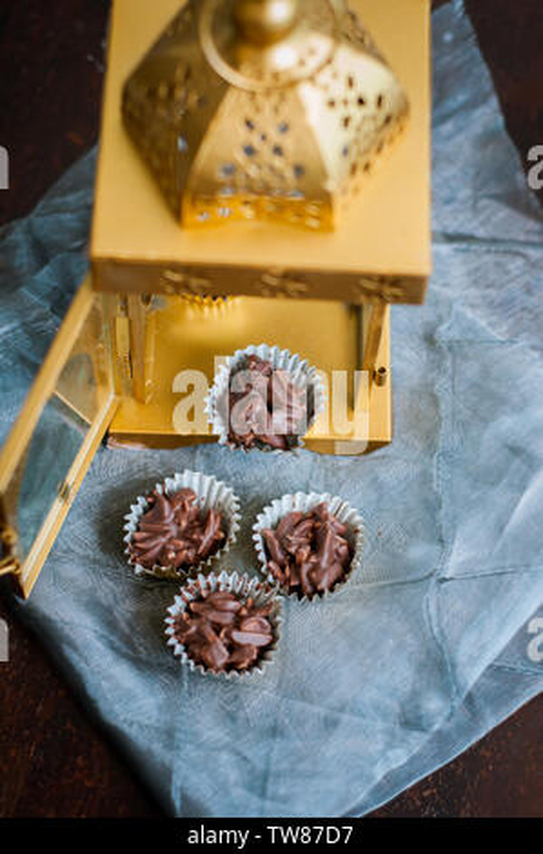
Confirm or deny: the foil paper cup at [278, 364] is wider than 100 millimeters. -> No.
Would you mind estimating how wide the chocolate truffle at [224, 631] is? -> 37 millimeters.
